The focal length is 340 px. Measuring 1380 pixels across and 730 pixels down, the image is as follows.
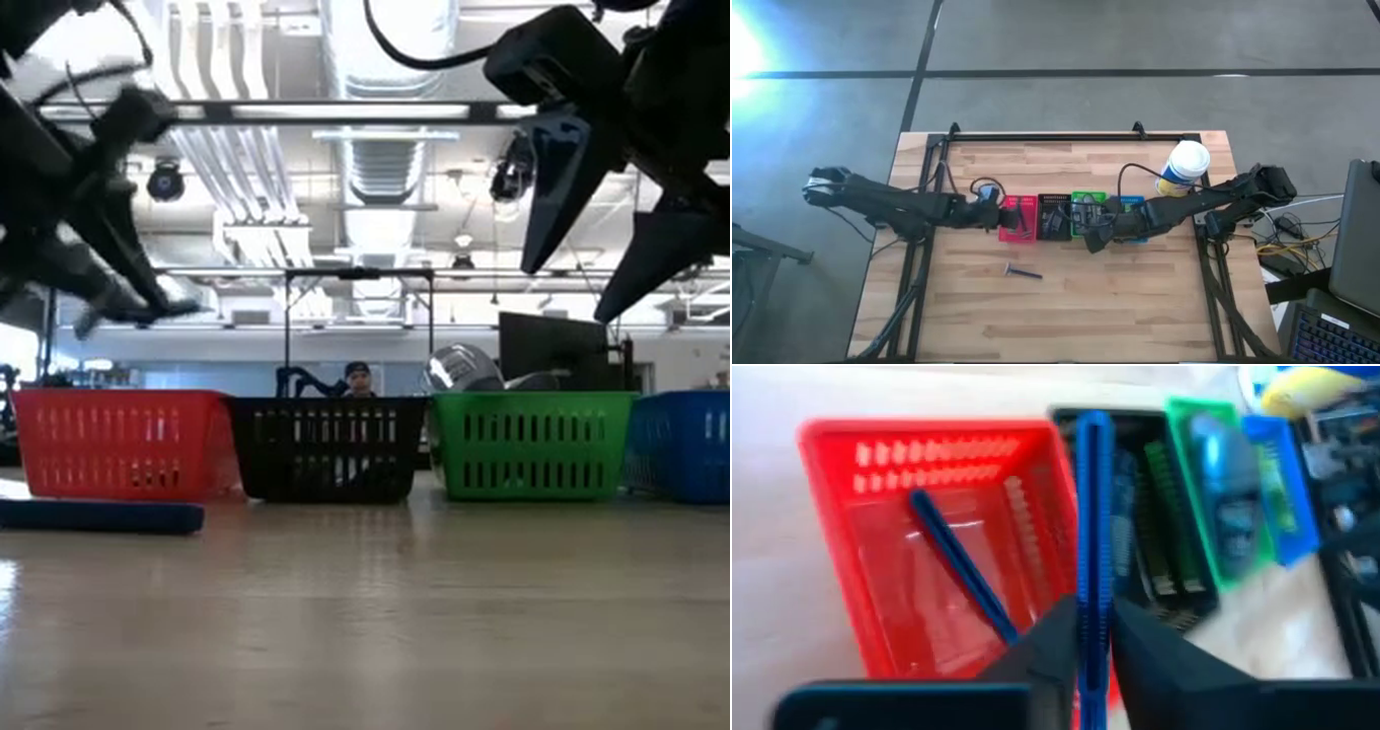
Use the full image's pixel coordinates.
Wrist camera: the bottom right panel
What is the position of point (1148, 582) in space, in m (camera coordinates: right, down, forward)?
(0.076, 0.029, 0.276)

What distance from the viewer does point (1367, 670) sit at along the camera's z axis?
54.0cm

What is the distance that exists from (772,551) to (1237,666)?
1.364ft

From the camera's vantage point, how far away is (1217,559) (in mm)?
261

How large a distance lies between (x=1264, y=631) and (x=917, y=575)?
42.1 centimetres

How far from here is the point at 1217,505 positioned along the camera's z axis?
0.822 ft

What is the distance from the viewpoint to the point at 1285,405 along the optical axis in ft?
1.396

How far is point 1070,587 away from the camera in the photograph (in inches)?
7.72

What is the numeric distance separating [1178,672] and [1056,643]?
25 mm

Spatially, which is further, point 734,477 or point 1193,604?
point 1193,604

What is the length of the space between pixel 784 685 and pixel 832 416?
12.7 centimetres

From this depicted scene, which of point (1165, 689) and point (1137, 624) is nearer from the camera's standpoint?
point (1165, 689)

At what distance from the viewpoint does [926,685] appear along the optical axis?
0.036 meters

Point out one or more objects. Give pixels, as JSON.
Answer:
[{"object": "blue razor", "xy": [1090, 516]}]

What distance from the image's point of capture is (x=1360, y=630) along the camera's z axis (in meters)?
0.551

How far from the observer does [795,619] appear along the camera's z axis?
0.150m

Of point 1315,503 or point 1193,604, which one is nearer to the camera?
point 1193,604

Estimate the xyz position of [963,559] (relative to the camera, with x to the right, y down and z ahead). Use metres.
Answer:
(-0.053, 0.007, 0.194)
